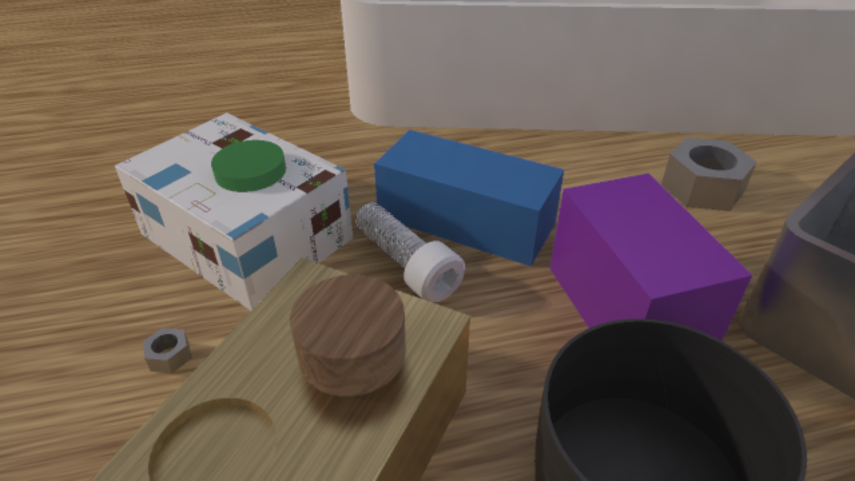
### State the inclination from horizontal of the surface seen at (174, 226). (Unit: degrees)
90

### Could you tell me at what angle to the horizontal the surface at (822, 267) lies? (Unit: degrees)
90

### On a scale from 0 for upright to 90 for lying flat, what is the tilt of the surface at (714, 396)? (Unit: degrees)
3

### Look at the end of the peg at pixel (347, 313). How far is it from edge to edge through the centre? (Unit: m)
0.035

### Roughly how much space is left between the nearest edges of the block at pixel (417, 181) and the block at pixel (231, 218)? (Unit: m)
0.020

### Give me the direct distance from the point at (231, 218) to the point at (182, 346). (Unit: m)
0.055

